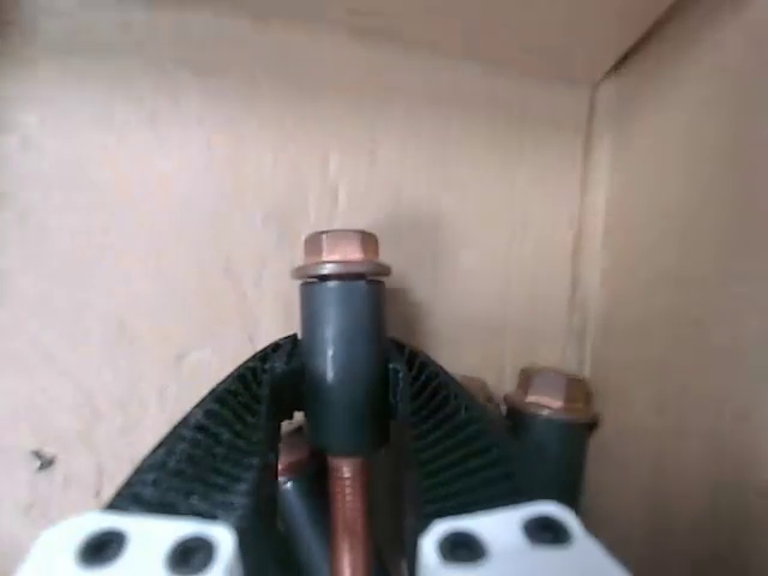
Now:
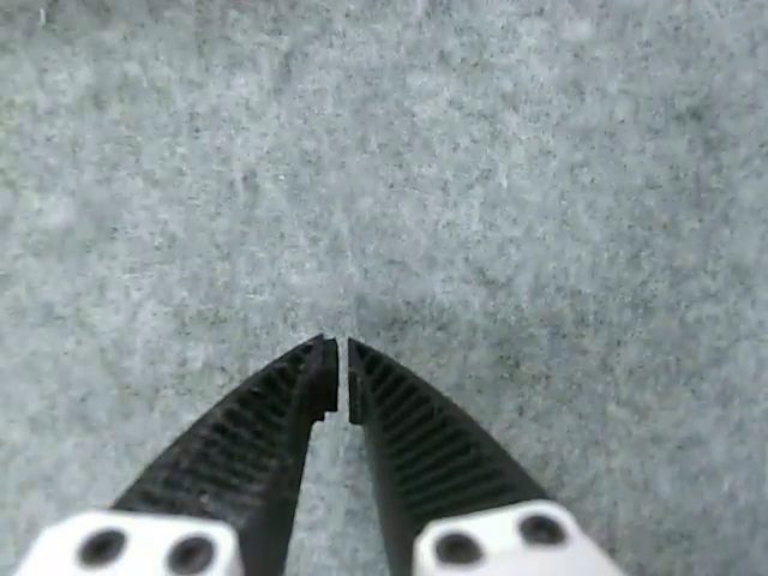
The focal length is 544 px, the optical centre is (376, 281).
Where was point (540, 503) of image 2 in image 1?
on the gripper
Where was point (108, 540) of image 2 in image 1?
on the gripper
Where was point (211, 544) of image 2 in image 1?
on the gripper
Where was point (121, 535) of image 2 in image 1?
on the gripper
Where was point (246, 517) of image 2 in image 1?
on the gripper
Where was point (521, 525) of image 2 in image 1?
on the gripper
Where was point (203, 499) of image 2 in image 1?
on the gripper
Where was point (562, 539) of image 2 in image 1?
on the gripper
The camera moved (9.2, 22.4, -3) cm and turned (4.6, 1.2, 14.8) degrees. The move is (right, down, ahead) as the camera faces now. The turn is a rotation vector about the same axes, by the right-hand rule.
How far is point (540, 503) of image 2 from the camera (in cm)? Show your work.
In image 1: it moves with the camera, so can't triangulate
Depth by eye ≈ 8.4 cm
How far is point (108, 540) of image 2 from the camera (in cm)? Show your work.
In image 1: it moves with the camera, so can't triangulate
Depth by eye ≈ 7.7 cm
